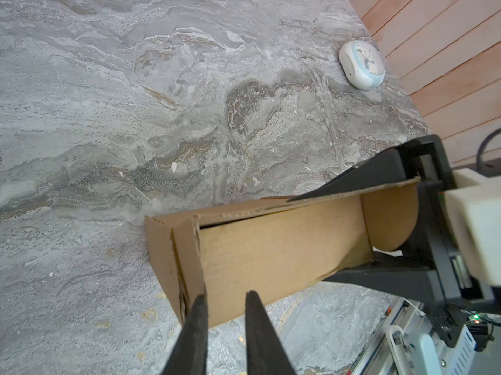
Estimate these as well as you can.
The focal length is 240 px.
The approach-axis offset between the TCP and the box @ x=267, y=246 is 5 cm.
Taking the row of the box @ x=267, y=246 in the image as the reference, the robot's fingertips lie below it.
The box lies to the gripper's right.
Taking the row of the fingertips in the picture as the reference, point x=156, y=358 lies below it.
